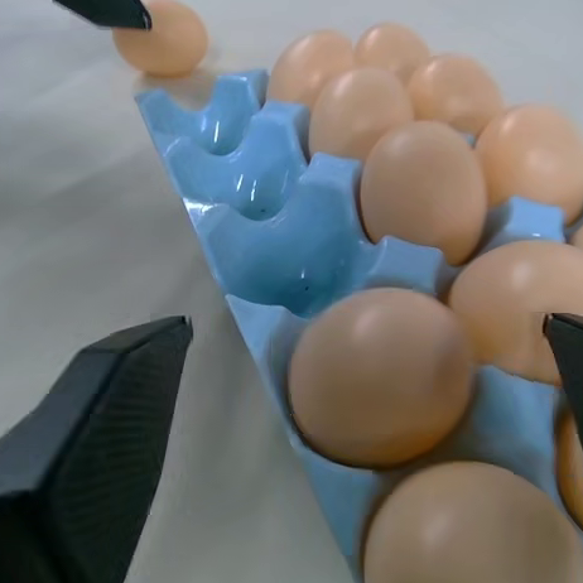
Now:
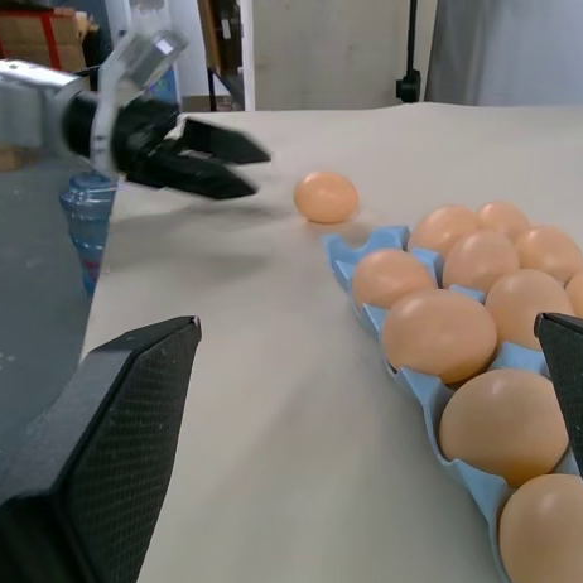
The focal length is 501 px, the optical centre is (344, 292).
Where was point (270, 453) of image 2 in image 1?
hidden
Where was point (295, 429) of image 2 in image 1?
hidden
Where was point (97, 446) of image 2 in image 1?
on the gripper
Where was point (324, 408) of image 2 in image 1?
hidden
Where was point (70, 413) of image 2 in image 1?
on the gripper
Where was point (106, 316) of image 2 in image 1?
out of view
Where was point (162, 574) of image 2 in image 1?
out of view
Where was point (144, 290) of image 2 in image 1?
out of view
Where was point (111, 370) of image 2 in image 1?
on the gripper
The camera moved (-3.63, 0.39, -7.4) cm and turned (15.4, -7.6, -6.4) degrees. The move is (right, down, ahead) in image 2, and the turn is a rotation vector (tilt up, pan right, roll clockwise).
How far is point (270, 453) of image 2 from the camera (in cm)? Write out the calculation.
In image 1: hidden, so can't triangulate
Depth by eye ≈ 20.5 cm
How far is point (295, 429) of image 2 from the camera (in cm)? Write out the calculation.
In image 1: hidden, so can't triangulate
Depth by eye ≈ 21.7 cm
